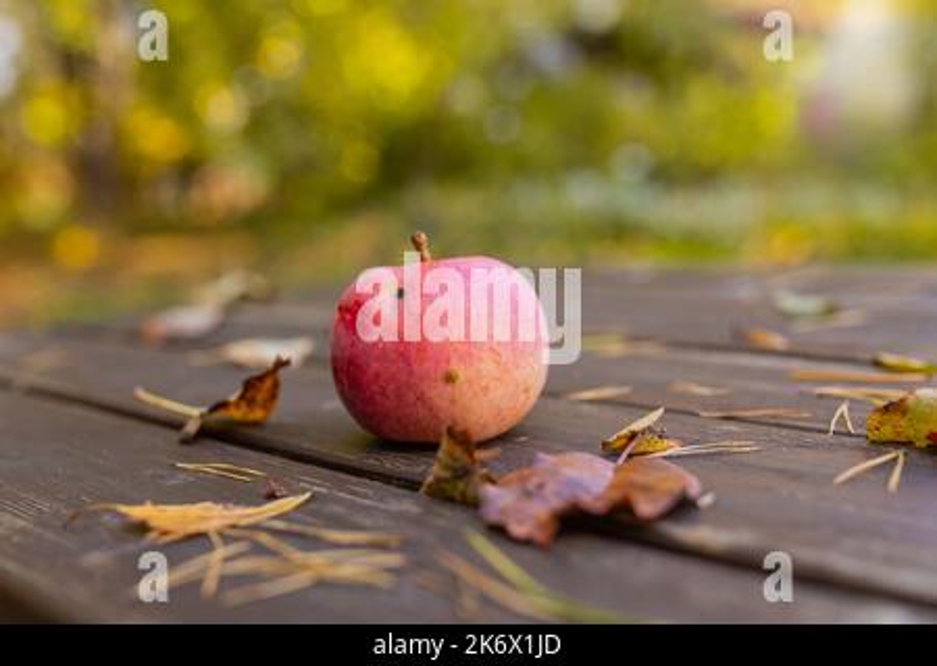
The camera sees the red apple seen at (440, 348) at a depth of 54.6 centimeters.
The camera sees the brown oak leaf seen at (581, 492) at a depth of 45.6 centimeters.
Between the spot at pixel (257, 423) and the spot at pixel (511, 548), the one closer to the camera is the spot at pixel (511, 548).
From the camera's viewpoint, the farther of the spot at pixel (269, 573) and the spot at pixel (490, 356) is the spot at pixel (490, 356).
